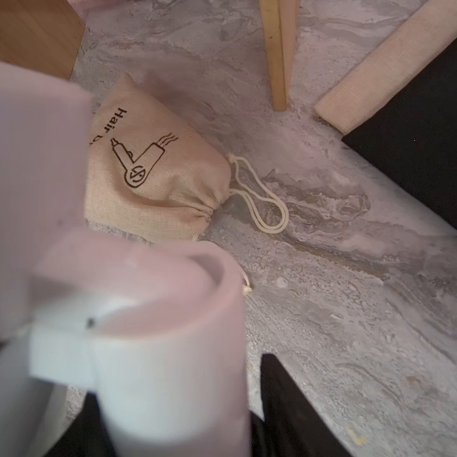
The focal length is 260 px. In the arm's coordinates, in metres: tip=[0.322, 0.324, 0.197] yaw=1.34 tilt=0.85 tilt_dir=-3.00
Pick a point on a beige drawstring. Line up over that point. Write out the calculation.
Beige drawstring: at (270, 229)
Spot straight below the gripper: (264, 335)
Error right in the picture ≈ 0.014 m
Error up in the picture ≈ 0.099 m
Picture right, in the arm's axes = (cos(yaw), sin(yaw)) = (cos(1.34), sin(1.34)) = (0.229, 0.973)
Picture up, in the arm's axes = (-sin(yaw), cos(yaw)) = (-0.973, 0.229)
Move = error right × picture right + error up × picture up = 0.014 × (0.229, 0.973) + 0.099 × (-0.973, 0.229) = (-0.093, 0.036) m
New position = tip + move = (0.322, 0.324) + (-0.093, 0.036) = (0.229, 0.360) m
Distance to move = √((-0.093)² + 0.036²) = 0.100 m
Lined up before moving (within 0.02 m)? 0.100 ≥ 0.02, so no
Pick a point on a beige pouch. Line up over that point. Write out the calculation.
Beige pouch: at (158, 179)
Spot straight below the gripper: (264, 335)
Error right in the picture ≈ -0.082 m
Error up in the picture ≈ 0.137 m
Picture right, in the arm's axes = (cos(yaw), sin(yaw)) = (cos(1.34), sin(1.34)) = (0.229, 0.973)
Picture up, in the arm's axes = (-sin(yaw), cos(yaw)) = (-0.973, 0.229)
Move = error right × picture right + error up × picture up = -0.082 × (0.229, 0.973) + 0.137 × (-0.973, 0.229) = (-0.152, -0.048) m
New position = tip + move = (0.322, 0.324) + (-0.152, -0.048) = (0.170, 0.276) m
Distance to move = √((-0.152)² + (-0.048)²) = 0.159 m
Lined up before moving (within 0.02 m)? 0.159 ≥ 0.02, so no
